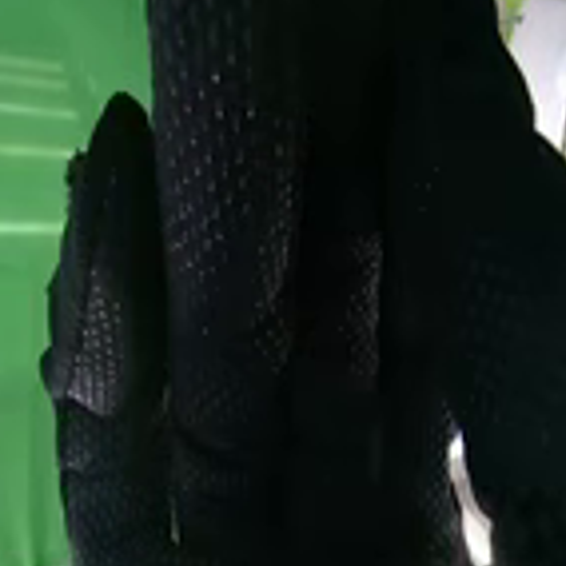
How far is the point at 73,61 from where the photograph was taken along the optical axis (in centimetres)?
107.0

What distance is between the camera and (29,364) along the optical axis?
1.206 metres

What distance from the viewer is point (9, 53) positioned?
100.2cm

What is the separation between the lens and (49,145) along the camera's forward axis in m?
1.093

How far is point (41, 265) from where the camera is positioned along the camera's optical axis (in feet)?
3.799

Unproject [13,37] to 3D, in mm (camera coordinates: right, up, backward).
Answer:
(-621, 318, -998)

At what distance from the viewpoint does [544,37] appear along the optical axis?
2.583 meters

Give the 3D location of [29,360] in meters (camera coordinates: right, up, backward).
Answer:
(-0.704, -0.121, -1.203)

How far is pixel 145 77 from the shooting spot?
116.5 cm

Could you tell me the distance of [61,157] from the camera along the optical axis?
1113mm

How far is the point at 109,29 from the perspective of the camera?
109.0cm

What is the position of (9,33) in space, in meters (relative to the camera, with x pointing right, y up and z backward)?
(-0.627, 0.322, -0.993)
